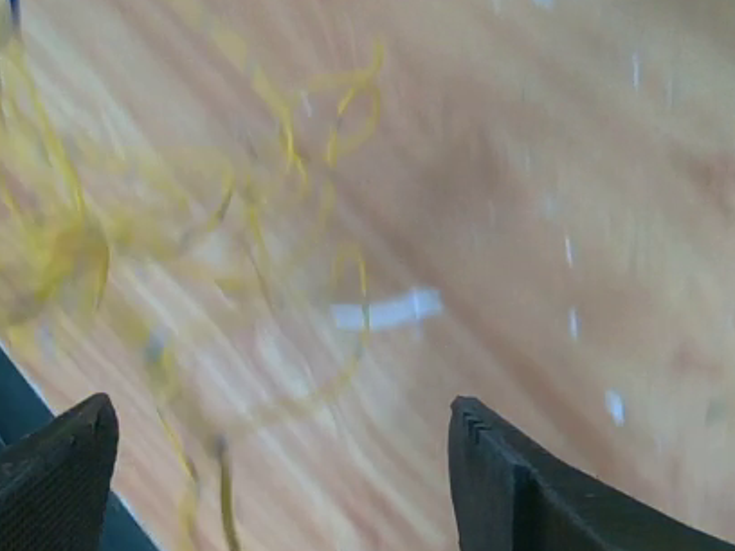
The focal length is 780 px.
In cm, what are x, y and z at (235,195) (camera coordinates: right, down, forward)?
(-4.4, -2.6, 25.7)

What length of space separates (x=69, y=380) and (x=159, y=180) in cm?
7.7

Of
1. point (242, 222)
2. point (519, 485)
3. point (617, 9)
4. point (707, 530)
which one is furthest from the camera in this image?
point (242, 222)

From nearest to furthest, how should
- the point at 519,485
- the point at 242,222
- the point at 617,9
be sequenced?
the point at 519,485 → the point at 617,9 → the point at 242,222

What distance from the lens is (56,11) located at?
0.927 ft

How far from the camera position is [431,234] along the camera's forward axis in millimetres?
240

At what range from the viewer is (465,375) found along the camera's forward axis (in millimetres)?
233

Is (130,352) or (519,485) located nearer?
(519,485)

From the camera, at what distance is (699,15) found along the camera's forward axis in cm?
22.9

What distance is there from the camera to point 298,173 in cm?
25.3

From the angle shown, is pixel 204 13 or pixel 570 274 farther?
pixel 204 13

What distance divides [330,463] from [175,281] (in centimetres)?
8.0

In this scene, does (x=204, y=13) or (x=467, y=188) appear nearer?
(x=467, y=188)

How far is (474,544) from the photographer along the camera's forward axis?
12.2 cm

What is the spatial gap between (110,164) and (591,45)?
16.2cm

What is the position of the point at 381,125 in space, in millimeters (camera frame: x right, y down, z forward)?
(4, -47, 248)

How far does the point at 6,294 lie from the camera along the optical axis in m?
0.275

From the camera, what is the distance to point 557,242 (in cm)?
23.1

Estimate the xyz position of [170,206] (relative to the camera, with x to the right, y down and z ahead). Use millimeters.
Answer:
(-68, -24, 263)

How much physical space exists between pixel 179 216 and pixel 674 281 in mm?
156

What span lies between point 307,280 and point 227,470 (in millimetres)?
67

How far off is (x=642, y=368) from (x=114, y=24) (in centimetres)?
21.1

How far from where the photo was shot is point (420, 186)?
24.3 centimetres
